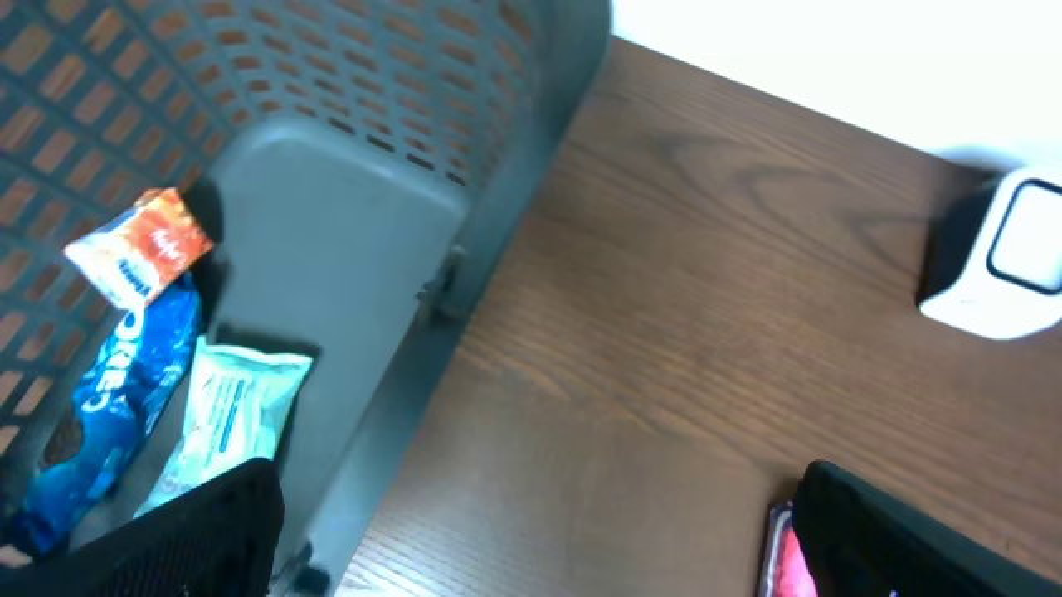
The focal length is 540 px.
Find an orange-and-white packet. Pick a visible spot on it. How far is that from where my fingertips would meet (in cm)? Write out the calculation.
Where the fingertips would meet: pixel (529, 490), depth ~ 9.5 cm
Orange-and-white packet: pixel (138, 251), depth ~ 35.1 cm
Forward = object depth - fingertip depth = 35.1 - 9.5 = 25.6 cm
Right of the fingertips ~ -26.0 cm
Down from the fingertips ~ -6.5 cm
Total distance = sqrt(forward**2 + right**2 + down**2) = sqrt(25.6**2 + (-26.0)**2 + (-6.5)**2) = 37.1 cm
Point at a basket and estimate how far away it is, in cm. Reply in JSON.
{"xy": [352, 121], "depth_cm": 41.5}
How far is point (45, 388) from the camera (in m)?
0.363
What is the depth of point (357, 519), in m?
0.160
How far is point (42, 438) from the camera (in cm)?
36.6
